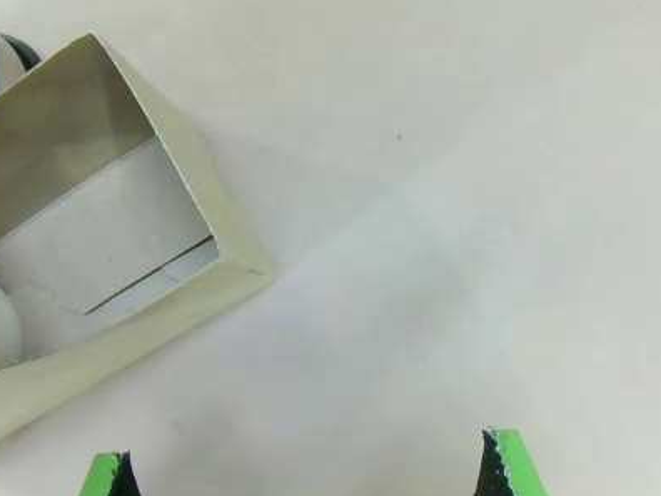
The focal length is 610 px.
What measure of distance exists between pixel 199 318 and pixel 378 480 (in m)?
0.096

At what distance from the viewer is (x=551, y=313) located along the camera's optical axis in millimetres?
233

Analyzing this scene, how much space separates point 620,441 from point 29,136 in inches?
10.19

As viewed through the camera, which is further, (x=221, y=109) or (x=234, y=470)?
(x=221, y=109)

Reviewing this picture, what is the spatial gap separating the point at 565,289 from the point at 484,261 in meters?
0.035

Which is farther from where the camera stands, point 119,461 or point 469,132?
point 469,132

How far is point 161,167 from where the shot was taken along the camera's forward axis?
0.834ft

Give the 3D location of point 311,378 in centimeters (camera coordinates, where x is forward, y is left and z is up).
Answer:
(23.6, 0.7, -5.2)

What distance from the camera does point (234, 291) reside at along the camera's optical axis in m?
0.222

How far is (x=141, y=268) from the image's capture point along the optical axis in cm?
24.8

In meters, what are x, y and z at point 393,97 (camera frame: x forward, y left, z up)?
(0.251, -0.027, 0.064)

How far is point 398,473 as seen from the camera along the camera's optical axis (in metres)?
0.228

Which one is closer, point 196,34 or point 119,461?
point 119,461

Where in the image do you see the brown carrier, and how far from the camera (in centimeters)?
(49, 224), 25.5 centimeters

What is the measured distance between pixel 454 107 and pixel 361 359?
0.112 m

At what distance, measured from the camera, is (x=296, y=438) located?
233 millimetres

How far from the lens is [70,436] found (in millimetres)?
240

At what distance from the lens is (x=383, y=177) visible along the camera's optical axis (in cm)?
24.6
